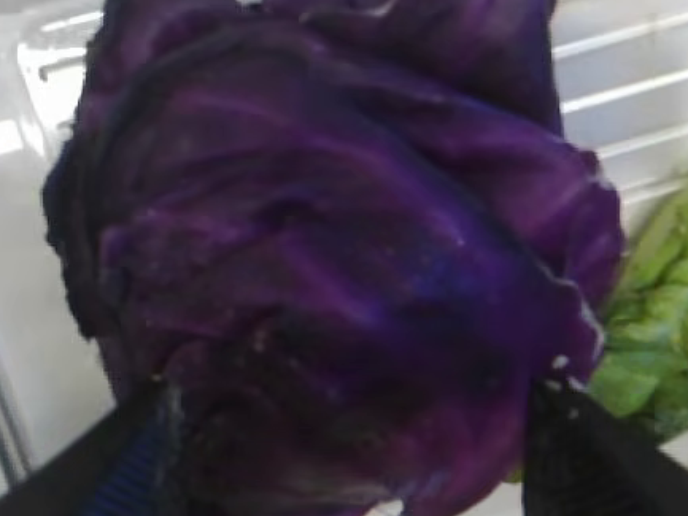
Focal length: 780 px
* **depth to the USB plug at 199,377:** No USB plug visible.
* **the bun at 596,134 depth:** Not found.
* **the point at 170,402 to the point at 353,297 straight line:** 3.4cm.
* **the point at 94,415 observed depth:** 16.7cm.
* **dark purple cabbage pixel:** 332,246
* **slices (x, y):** Not visible.
